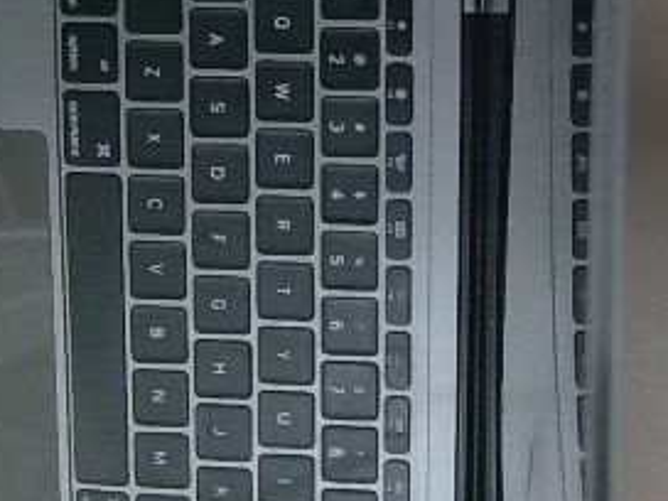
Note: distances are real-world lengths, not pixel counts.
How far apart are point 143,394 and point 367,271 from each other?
0.08 m

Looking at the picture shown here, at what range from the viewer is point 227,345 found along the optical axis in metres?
0.37

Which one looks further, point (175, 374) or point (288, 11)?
point (175, 374)

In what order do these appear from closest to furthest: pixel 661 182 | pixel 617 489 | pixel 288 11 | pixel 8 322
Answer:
pixel 288 11
pixel 8 322
pixel 661 182
pixel 617 489

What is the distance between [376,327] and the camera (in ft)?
1.19

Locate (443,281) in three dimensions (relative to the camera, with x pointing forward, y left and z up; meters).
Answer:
(0.356, -0.034, -0.010)

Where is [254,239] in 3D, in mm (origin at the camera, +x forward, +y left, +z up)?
(358, 24, 4)

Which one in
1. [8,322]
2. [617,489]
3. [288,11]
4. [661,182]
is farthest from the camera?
[617,489]

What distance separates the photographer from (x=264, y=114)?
0.35 m

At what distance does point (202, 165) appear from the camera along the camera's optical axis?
0.35 metres

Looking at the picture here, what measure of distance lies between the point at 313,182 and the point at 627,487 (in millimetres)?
177

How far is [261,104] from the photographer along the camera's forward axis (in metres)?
0.35

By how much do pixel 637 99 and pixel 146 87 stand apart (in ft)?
0.55

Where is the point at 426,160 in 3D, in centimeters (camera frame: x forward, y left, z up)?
(34.9, -2.8, 2.7)

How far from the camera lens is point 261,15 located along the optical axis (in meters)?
0.35

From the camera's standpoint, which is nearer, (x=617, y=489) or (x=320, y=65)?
(x=320, y=65)

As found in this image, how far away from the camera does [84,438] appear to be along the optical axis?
0.38 metres

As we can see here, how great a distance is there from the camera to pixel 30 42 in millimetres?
352

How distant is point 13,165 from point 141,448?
9.6cm

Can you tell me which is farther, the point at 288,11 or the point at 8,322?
the point at 8,322

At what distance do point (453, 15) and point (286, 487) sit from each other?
0.519 ft

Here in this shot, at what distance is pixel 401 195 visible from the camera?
35.2 cm

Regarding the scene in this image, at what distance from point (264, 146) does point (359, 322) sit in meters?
0.06
